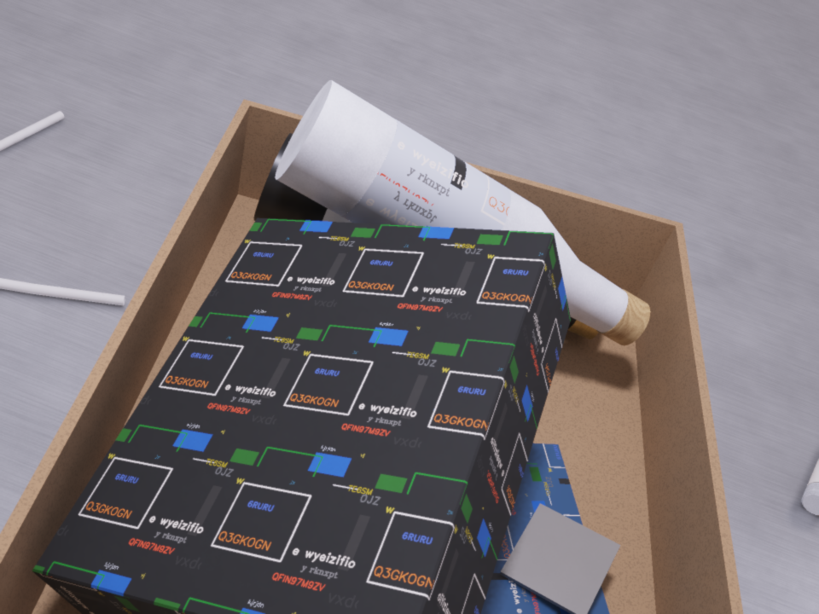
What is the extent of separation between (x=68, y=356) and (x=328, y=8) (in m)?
0.50

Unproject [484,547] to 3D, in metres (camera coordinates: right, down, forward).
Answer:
(0.029, 0.093, 0.349)

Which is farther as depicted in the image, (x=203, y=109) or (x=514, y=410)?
(x=203, y=109)

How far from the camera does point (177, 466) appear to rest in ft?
1.20

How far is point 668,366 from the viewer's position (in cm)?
54.0

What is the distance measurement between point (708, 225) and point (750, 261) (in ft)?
0.15

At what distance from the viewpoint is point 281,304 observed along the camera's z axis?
0.41 metres

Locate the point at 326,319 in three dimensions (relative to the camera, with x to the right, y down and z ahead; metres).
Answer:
(-0.037, 0.005, 0.401)

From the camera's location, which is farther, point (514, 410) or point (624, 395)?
point (624, 395)

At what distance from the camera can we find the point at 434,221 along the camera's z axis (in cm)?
47.7

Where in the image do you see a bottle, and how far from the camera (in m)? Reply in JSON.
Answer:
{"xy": [430, 191], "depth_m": 0.472}

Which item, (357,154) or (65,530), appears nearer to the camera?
(65,530)

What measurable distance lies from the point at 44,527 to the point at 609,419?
0.33 metres

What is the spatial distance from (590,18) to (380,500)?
80.7 centimetres

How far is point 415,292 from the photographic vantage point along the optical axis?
39.8 centimetres

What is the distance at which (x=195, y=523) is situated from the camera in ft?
1.12

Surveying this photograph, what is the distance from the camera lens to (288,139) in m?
0.55

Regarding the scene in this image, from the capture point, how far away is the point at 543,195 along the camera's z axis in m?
0.59
